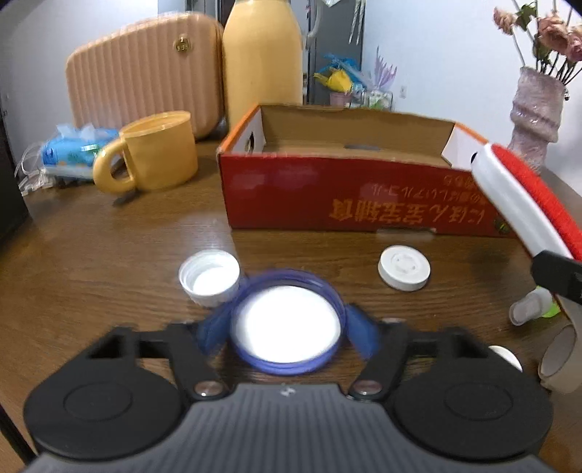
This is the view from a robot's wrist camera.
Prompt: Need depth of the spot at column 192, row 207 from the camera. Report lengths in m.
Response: 0.272 m

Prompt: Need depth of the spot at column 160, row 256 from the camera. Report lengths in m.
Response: 0.212 m

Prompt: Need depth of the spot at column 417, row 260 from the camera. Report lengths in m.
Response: 0.195 m

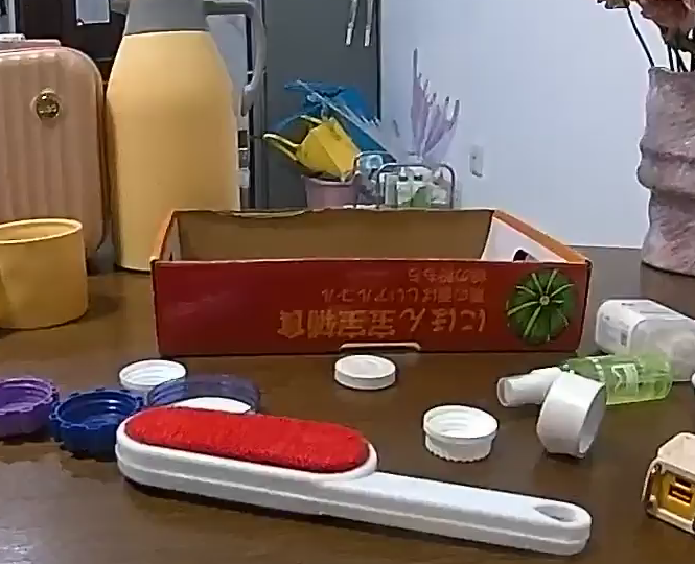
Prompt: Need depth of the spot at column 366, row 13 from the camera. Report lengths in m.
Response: 3.321 m

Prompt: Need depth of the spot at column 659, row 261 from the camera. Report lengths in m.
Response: 0.915 m

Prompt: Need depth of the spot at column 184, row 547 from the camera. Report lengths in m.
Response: 0.329 m

